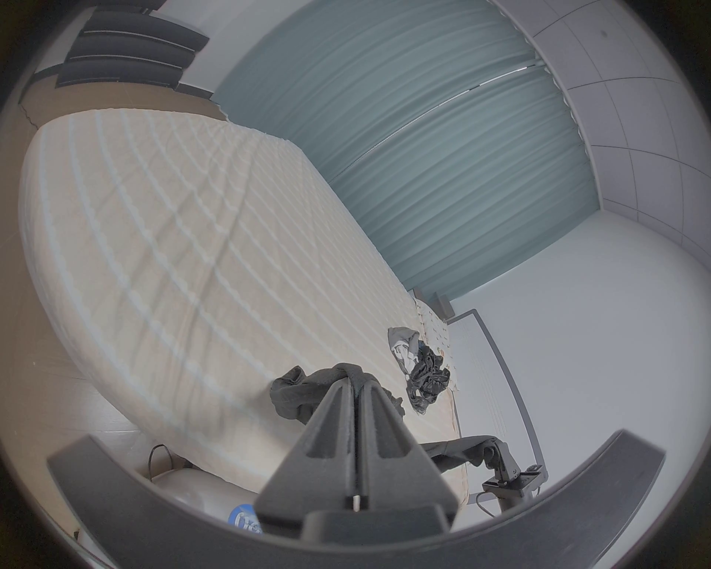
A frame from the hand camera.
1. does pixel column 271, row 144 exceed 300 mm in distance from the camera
Yes.
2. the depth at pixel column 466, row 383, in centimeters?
The z-distance from the camera to pixel column 466, row 383 is 115.9 cm.
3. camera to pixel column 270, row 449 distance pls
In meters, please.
In camera coordinates, pixel column 270, row 449 has a depth of 0.229 m.
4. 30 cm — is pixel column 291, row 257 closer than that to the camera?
No.
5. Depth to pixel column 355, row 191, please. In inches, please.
The estimated depth of pixel column 355, row 191 from the camera is 62.3 in.
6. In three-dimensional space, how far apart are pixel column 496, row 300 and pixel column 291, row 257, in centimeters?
The 3D distance between pixel column 496, row 300 and pixel column 291, row 257 comes to 184.1 cm.
